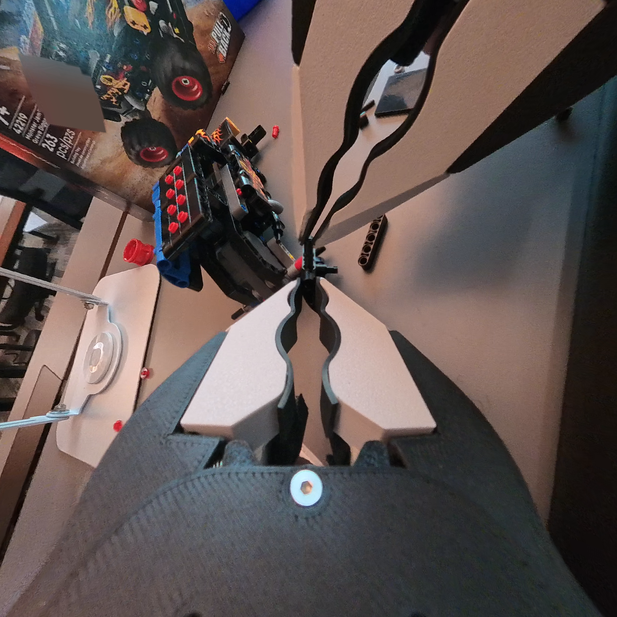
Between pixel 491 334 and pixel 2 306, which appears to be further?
pixel 2 306

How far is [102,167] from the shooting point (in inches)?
10.36

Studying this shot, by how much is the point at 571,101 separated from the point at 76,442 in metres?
0.465

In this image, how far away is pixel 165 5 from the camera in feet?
0.863

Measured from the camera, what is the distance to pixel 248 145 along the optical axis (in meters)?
0.246

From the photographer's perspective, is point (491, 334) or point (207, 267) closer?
point (491, 334)

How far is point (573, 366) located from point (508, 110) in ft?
0.336

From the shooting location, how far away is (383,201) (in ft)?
0.315

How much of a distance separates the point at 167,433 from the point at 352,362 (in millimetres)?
53

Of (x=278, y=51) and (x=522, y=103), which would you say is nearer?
(x=522, y=103)

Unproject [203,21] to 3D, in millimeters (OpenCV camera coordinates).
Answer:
(-119, -324, 292)

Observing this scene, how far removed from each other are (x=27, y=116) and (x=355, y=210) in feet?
0.999

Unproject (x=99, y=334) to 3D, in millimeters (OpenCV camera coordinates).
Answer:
(-258, 32, 320)

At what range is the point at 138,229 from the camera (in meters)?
0.363

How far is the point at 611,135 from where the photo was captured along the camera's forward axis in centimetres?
11.5

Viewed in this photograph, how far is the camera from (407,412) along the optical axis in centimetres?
6.7

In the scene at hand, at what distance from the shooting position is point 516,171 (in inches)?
5.57

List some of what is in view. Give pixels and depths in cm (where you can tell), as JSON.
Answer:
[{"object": "half-built truck", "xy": [213, 213]}, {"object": "pale table", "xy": [467, 300], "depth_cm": 13.9}]
